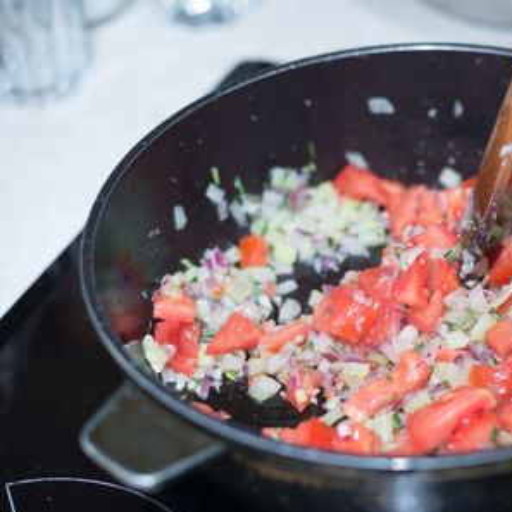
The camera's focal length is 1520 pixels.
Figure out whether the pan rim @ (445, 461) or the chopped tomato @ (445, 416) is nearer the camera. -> The pan rim
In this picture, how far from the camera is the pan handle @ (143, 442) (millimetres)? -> 582 millimetres
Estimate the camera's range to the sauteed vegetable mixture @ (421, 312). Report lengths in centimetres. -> 75.0 centimetres
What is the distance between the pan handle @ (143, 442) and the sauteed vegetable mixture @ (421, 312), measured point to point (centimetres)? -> 20.3 centimetres
